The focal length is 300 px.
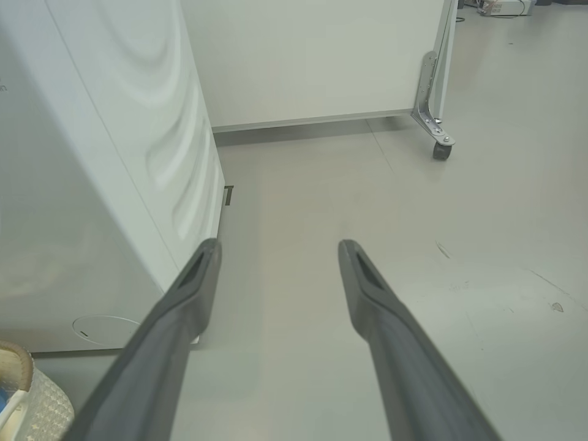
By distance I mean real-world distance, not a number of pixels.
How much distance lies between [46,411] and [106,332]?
10.1 cm

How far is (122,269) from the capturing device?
0.940 feet

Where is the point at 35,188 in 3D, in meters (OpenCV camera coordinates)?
(-0.198, -0.025, 0.210)

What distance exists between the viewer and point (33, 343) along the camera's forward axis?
38.1 centimetres

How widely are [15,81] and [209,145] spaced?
1.391ft

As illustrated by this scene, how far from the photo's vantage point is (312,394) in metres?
0.391

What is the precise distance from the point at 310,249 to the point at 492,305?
294mm

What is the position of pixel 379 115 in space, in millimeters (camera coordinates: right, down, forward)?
(227, -283, 827)

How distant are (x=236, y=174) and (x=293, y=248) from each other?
0.295 m

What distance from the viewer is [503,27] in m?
1.675

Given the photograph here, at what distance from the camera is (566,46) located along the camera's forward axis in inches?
54.64

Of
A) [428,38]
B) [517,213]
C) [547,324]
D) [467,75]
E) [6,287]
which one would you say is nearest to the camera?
[6,287]

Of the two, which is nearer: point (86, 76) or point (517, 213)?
point (86, 76)

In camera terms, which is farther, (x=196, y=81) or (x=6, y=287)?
(x=196, y=81)

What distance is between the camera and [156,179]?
1.069ft

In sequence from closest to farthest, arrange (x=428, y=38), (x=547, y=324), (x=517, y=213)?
1. (x=547, y=324)
2. (x=517, y=213)
3. (x=428, y=38)

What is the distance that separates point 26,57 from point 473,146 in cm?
89.3

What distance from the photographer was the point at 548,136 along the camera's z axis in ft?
2.698

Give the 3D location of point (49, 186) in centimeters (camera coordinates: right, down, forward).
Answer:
(-18.6, -2.6, 21.1)

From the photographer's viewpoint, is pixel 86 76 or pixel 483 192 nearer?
pixel 86 76

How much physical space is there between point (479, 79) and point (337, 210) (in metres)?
0.904

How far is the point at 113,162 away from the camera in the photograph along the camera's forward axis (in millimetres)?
243

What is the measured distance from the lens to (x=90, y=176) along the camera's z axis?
0.700 feet
